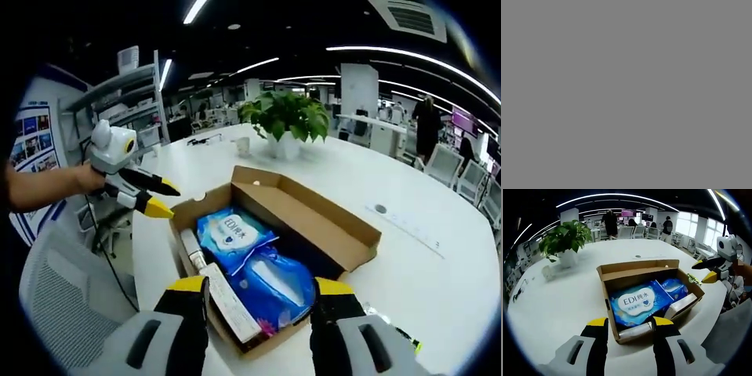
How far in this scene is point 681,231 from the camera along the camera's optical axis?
387.0 cm

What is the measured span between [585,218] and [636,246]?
6.501 meters

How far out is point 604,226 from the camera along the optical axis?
90.72 inches

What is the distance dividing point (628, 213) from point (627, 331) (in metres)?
3.658

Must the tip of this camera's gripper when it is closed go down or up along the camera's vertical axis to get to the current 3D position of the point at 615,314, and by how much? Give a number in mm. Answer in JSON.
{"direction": "down", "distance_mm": 31}

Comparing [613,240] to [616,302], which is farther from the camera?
[613,240]

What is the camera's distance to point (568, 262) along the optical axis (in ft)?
1.297

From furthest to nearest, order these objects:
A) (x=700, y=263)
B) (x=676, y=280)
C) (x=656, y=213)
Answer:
(x=656, y=213) → (x=676, y=280) → (x=700, y=263)

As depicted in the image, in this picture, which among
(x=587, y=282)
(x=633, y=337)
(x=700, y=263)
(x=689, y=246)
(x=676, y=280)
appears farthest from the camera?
(x=689, y=246)

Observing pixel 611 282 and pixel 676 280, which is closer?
pixel 611 282

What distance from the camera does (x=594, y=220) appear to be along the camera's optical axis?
14.416 ft

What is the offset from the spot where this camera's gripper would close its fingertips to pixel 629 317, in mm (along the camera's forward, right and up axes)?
(79, 0, -44)

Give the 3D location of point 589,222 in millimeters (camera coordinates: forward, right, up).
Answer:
(3871, -2689, 3873)

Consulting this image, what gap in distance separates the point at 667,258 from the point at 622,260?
34.7 centimetres

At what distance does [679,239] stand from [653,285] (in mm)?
5047

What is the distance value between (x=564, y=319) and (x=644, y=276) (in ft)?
1.012

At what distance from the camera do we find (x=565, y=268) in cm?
41.3

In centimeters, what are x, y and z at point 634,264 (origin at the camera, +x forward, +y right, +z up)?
(38.8, 1.8, 8.1)

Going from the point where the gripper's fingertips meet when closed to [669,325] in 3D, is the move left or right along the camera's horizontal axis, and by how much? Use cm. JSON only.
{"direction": "right", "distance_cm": 5.1}

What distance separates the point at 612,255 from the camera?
547 mm

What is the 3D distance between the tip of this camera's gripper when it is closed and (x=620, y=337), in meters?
0.087

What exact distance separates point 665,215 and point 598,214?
503.8cm

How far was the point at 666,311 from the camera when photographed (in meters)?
0.215

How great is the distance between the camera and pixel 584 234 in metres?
0.394

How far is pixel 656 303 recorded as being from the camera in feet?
0.728

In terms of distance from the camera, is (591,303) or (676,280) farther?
(676,280)

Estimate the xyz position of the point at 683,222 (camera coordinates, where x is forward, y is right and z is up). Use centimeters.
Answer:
(343.0, 342.4, 384.3)
